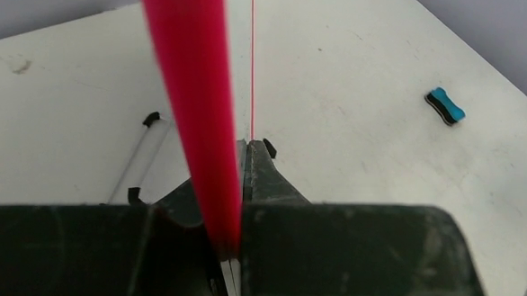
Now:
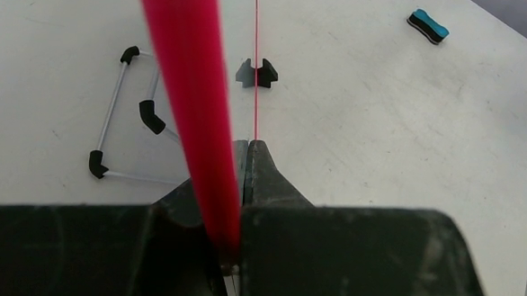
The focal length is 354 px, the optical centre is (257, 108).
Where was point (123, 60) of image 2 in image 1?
[145, 124]
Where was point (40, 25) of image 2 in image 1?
[82, 85]
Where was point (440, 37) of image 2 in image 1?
[453, 119]
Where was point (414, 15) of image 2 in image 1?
[431, 94]
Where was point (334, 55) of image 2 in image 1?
[339, 131]
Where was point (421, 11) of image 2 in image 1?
[440, 90]
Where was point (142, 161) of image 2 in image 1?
hidden
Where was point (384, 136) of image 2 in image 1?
hidden
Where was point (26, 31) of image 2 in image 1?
[70, 89]
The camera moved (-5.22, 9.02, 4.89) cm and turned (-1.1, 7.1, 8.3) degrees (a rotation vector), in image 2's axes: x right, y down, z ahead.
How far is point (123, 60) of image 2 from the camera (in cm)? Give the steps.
In image 1: (145, 124)
Lens distortion: small
Corrected for the turn = (145, 124) rotated by (1.1, -7.1, -8.3) degrees = (98, 138)
Shift in y = 138 − 60 = 78 px
Pixels from centre = 138 − 108 = 30 px
Depth = (focal length × move down − pixels from centre × move ahead) / shift = (354 × 9.02 − 30 × 4.89) / 78 = (3193.08 − 146.7) / 78 = 3046.38 / 78 = 39.1 cm
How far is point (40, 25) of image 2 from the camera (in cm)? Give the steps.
In image 1: (82, 85)
Lens distortion: small
Corrected for the turn = (82, 85) rotated by (1.1, -7.1, -8.3) degrees = (21, 107)
Shift in y = 107 − 25 = 82 px
Pixels from centre = 107 − 108 = -1 px
Depth = (focal length × move down − pixels from centre × move ahead) / shift = (354 × 9.02 − (-1) × 4.89) / 82 = (3193.08 − (-4.89)) / 82 = 3197.97 / 82 = 39.0 cm
